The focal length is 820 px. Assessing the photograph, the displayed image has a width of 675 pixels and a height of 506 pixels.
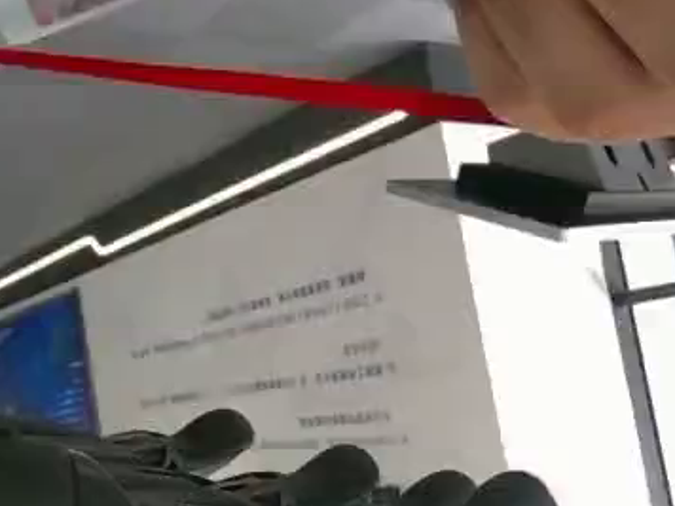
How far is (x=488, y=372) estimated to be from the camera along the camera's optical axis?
10.610 feet

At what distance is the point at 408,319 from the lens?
3504 millimetres

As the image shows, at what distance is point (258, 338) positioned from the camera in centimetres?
411.3

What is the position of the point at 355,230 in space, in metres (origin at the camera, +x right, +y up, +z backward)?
(0.081, 0.101, -3.701)

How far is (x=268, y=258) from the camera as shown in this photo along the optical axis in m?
4.071

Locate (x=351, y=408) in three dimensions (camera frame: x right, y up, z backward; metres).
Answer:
(0.064, -0.707, -3.710)

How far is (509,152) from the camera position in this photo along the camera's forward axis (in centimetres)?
122.1

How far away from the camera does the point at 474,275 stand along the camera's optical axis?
10.807 feet

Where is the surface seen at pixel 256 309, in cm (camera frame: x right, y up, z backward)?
(-40.4, -28.8, -412.6)

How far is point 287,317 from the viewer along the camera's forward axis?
13.049 feet

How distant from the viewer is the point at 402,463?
11.570ft

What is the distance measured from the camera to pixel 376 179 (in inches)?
142.82
